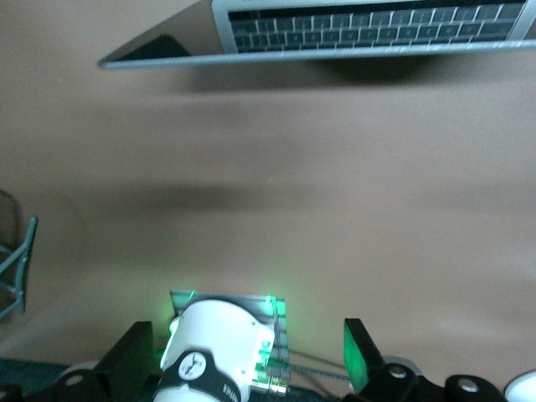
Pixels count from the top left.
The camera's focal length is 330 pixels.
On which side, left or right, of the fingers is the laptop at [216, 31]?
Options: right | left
left
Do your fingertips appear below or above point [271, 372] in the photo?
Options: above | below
above
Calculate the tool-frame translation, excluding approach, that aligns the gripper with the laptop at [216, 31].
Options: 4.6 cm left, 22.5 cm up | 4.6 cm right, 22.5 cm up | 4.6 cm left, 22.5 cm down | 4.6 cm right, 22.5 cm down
4.6 cm left, 22.5 cm up
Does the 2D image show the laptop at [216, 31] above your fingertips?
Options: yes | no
yes
